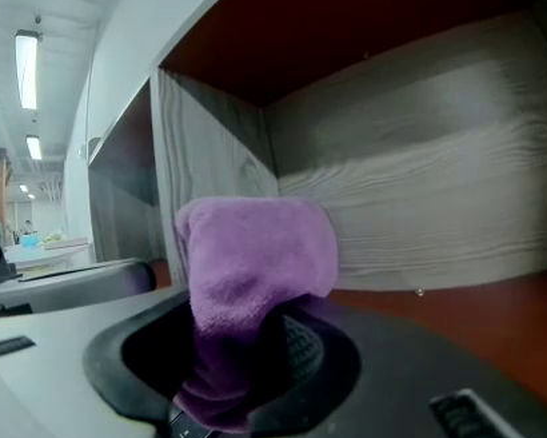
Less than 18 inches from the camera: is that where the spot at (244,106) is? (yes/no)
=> Yes.
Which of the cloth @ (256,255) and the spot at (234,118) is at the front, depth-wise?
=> The cloth @ (256,255).
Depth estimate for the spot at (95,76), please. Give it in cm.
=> 76.4 centimetres.
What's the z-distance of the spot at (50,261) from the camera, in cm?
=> 52.4 centimetres.
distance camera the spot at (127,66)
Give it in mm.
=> 449 millimetres.
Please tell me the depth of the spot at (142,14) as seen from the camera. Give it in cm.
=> 37.1 centimetres.
